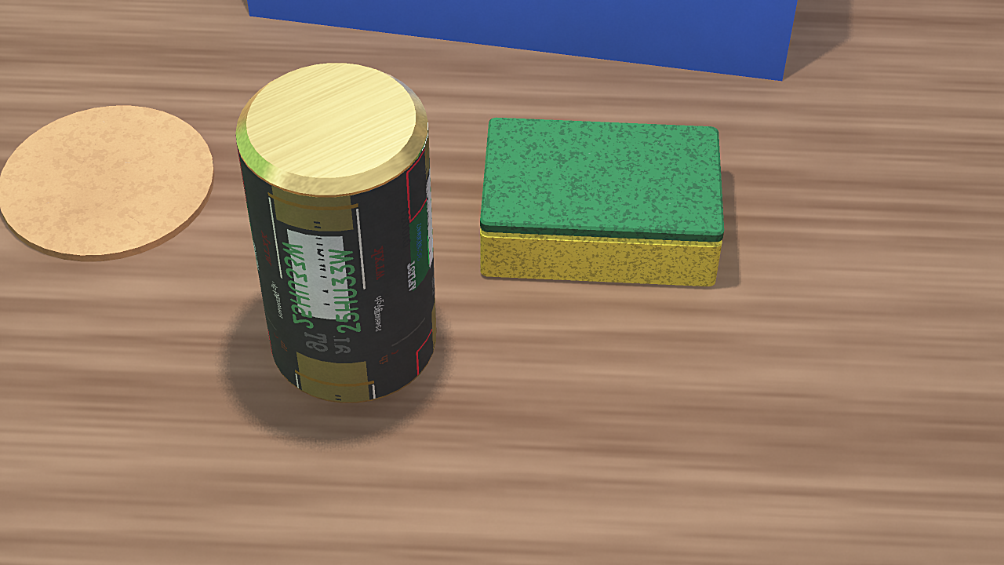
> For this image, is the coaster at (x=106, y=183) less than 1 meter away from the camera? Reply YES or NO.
YES.
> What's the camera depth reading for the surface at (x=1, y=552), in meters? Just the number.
0.554
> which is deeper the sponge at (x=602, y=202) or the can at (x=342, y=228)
sponge
